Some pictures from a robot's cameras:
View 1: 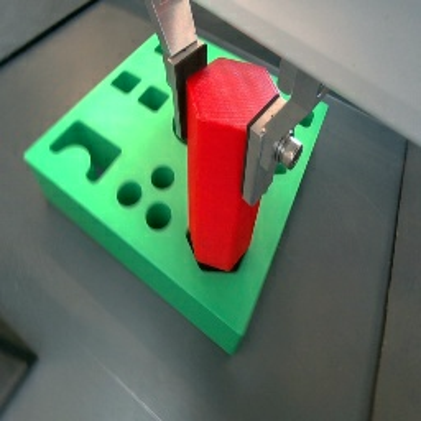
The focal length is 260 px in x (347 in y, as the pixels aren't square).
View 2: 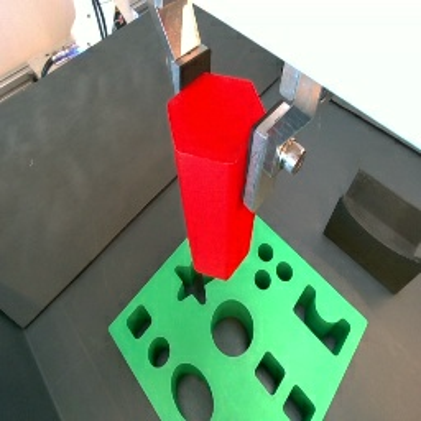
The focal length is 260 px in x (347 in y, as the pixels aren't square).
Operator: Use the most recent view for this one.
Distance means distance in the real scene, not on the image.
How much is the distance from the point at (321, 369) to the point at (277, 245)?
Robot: 12.5 centimetres
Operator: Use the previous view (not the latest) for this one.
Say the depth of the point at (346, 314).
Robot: 24.0 centimetres
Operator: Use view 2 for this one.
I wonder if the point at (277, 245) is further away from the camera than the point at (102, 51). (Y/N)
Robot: N
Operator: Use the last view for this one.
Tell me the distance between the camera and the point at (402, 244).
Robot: 40.0 centimetres
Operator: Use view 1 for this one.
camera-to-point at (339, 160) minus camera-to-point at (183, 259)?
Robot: 13.0 centimetres
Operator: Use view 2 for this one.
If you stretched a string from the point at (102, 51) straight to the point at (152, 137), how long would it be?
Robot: 12.9 centimetres
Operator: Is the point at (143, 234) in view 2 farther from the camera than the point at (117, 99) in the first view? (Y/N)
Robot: Y
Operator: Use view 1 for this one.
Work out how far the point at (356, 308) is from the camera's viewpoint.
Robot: 24.3 centimetres
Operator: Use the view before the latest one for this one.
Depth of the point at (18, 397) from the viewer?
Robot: 19.3 centimetres
